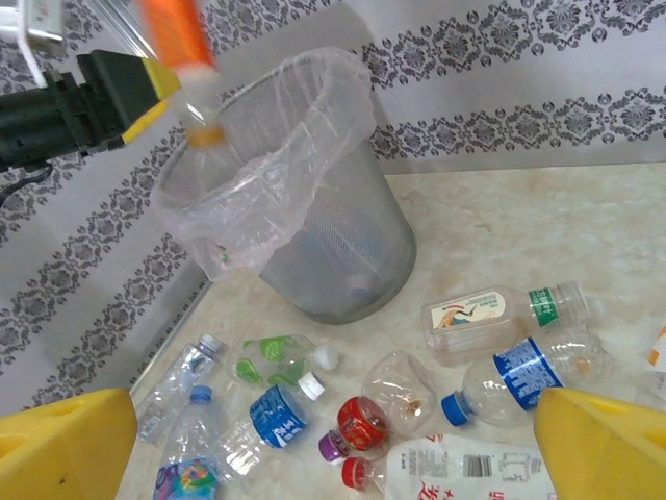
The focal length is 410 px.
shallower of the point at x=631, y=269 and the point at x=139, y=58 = The point at x=139, y=58.
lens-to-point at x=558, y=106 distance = 50.1 centimetres.
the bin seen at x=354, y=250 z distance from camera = 49.9 centimetres.
